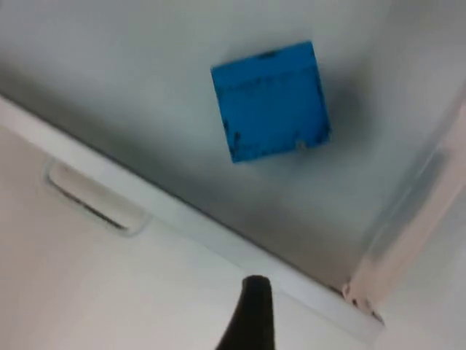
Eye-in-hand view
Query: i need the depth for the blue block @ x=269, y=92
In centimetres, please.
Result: 22.0
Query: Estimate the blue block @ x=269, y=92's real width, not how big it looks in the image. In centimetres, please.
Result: 5.1
